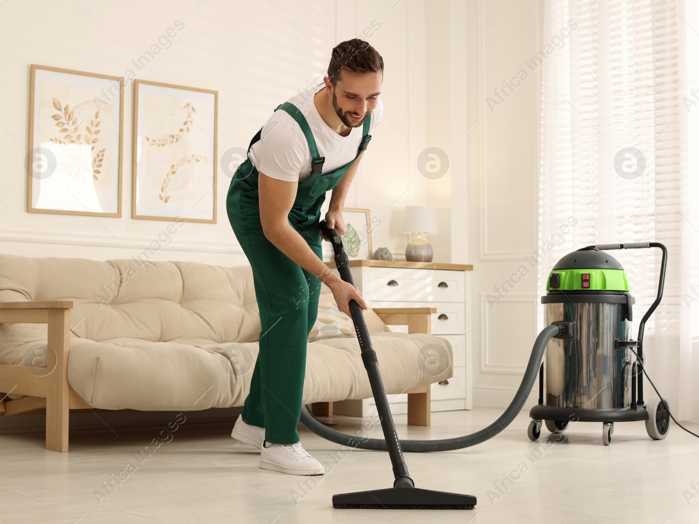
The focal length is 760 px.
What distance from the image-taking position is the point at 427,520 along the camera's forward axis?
5.39 feet

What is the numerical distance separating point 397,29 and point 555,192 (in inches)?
59.9

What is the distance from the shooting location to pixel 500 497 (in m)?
1.89

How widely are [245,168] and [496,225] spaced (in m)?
2.76

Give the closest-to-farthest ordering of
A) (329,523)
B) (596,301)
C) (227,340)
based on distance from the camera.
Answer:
1. (329,523)
2. (596,301)
3. (227,340)

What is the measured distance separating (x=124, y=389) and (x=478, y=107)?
3162 mm

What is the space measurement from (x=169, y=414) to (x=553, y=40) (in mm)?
3033

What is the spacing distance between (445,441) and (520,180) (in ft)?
7.98

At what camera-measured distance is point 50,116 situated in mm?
3648

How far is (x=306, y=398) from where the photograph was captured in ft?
9.47

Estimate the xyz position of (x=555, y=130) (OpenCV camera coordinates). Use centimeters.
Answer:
(120, -77, 447)

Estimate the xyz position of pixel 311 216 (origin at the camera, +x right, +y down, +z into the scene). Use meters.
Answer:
(-0.12, -0.14, 2.35)

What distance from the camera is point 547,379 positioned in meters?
3.12

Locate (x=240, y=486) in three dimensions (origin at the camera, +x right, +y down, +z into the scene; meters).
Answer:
(-0.29, 0.60, 2.02)

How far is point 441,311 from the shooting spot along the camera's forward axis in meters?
4.37

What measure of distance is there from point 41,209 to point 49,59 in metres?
0.74

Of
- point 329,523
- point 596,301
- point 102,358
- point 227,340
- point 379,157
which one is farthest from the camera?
point 379,157

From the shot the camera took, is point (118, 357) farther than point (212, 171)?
No

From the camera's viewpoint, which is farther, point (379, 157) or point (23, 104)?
point (379, 157)

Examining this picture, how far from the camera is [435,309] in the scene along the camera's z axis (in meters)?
3.66

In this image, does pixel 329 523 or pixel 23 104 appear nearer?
pixel 329 523

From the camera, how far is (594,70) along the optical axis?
428 cm

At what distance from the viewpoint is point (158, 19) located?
400cm
